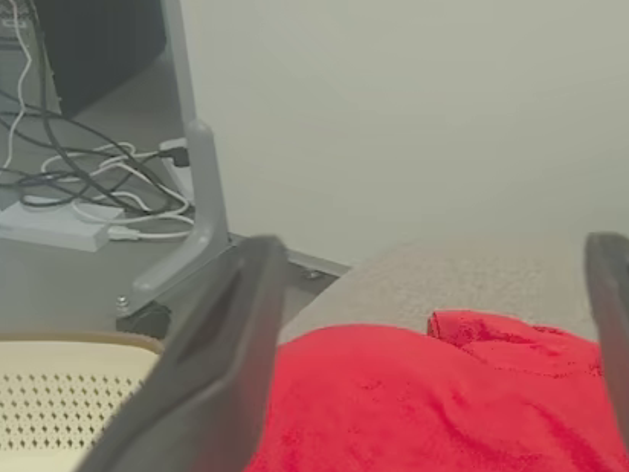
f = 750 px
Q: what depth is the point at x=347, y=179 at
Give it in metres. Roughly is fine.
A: Close to 0.88 m.
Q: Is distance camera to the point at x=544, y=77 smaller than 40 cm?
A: No.
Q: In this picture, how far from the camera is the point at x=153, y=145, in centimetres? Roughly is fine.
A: It's about 154 cm away.
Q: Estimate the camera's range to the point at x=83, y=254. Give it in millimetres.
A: Roughly 1199 mm.
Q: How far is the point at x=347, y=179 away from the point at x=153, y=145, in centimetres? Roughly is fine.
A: About 76 cm.
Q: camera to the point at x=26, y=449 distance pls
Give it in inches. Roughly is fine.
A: Roughly 33 in.
